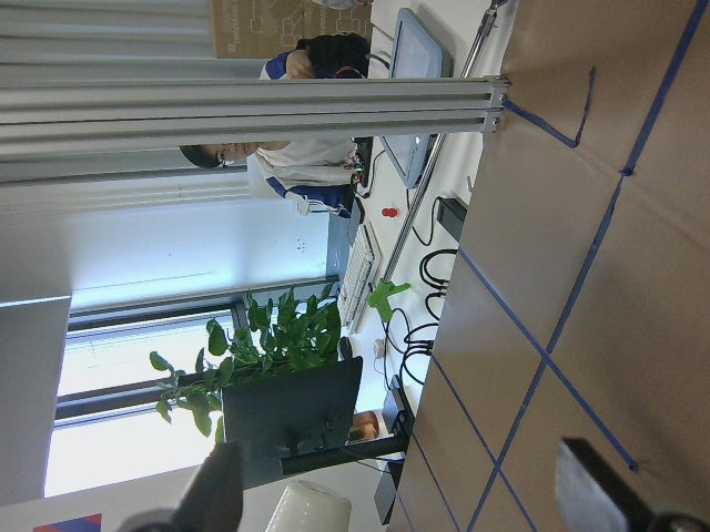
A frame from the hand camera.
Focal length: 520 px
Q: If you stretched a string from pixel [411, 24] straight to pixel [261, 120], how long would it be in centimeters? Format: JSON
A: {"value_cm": 54.1}
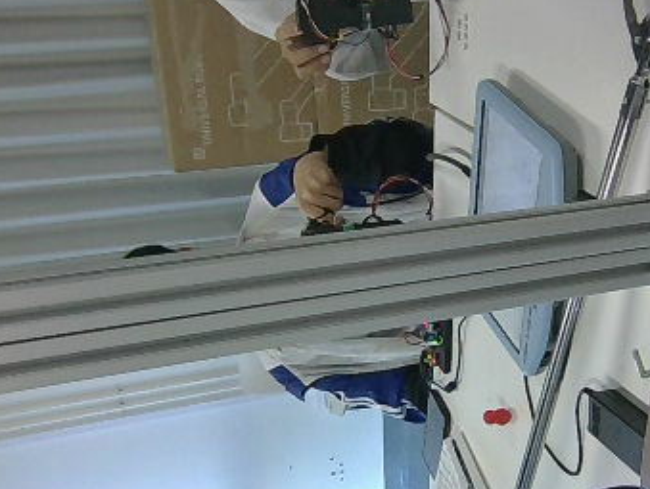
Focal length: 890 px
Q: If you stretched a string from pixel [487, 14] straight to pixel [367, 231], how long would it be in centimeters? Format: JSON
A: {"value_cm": 59.8}
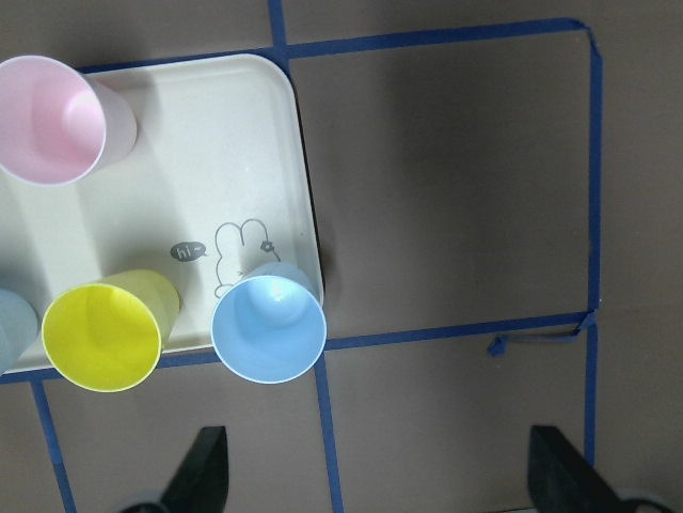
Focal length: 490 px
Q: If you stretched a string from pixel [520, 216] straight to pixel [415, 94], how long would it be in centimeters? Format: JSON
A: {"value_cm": 13.0}
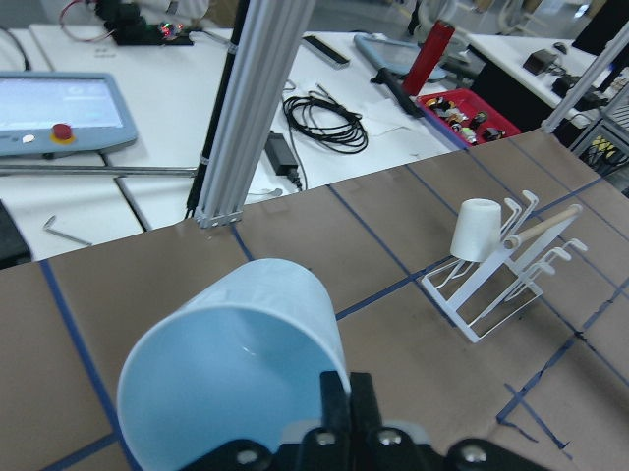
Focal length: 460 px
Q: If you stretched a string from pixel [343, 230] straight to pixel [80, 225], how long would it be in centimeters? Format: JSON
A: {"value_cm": 41.5}
